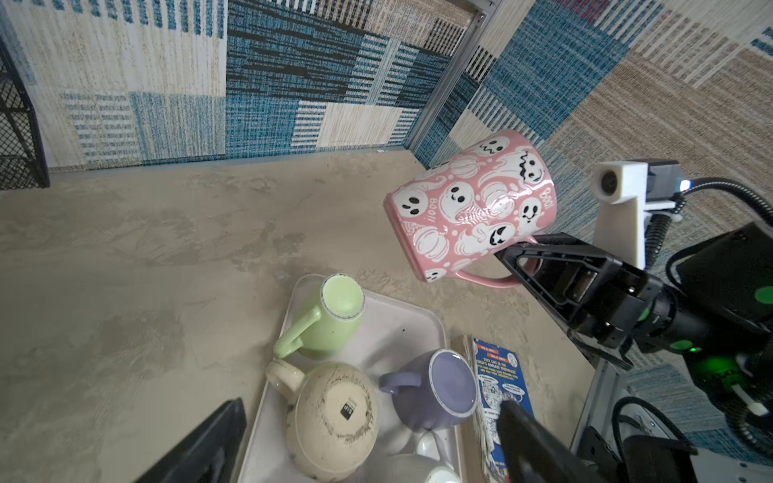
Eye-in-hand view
Question: I'd like the real length of the purple mug at x=433, y=388, please. [inches]
Answer: 4.5 in.

Question: What's the depth to the pink mug at x=476, y=205, in inches?
Answer: 8.0 in.

Question: Tell me which of the purple mug at x=433, y=388 and the book at x=495, y=364 is more distant from the lens.
Answer: The book.

